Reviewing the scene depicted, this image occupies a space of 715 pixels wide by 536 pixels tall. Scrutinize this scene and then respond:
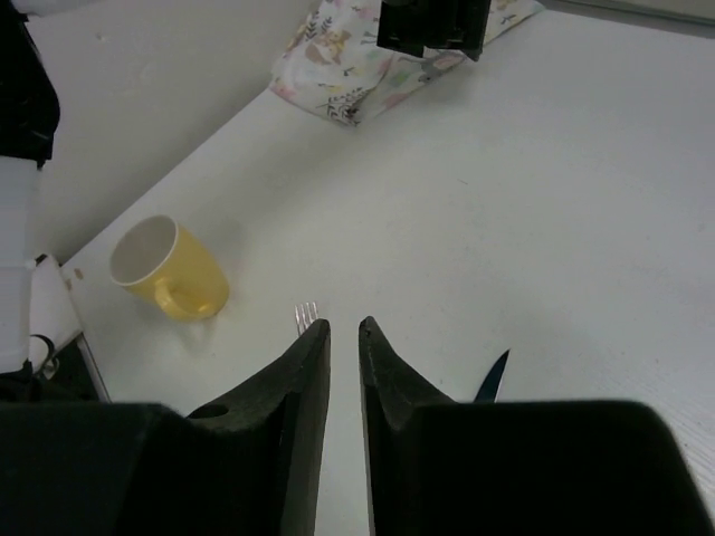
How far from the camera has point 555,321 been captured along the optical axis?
0.344 meters

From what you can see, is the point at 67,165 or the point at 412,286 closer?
the point at 412,286

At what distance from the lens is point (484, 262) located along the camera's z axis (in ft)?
1.289

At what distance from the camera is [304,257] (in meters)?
0.473

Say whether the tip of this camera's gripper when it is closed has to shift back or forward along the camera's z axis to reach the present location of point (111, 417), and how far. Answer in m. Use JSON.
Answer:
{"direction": "back", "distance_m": 0.115}

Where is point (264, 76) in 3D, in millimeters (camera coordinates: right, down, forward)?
(-152, -311, 701)

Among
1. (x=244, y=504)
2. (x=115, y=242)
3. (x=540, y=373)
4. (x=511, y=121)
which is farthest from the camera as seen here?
(x=115, y=242)

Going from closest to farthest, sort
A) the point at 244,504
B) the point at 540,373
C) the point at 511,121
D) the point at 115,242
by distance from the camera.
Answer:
the point at 244,504
the point at 540,373
the point at 511,121
the point at 115,242

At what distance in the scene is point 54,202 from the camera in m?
0.615

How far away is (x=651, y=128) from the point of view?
403 mm

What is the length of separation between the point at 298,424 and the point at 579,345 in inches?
12.07

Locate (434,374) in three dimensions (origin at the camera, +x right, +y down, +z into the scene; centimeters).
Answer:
(6.0, 8.3, 35.6)

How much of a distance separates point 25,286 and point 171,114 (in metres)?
0.391

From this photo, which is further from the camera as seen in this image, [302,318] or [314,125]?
[314,125]

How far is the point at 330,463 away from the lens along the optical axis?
0.347 meters

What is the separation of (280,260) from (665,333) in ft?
1.160

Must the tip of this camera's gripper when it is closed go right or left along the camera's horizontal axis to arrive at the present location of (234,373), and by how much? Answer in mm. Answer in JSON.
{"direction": "left", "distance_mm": 117}

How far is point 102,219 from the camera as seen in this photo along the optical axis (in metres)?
0.664

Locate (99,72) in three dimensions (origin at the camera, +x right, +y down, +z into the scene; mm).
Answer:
(-336, -258, 565)

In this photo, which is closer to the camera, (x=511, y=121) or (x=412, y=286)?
(x=412, y=286)

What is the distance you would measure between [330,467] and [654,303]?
27.6 centimetres

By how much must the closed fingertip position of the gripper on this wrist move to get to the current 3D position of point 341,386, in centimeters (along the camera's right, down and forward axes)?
(-1.1, 8.0, 22.9)

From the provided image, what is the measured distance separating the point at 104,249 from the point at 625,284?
0.630 metres

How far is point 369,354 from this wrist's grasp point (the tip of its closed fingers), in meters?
0.042

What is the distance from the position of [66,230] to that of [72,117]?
0.166 m

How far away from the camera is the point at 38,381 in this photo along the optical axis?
1.380 ft

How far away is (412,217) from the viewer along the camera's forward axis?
0.449 meters
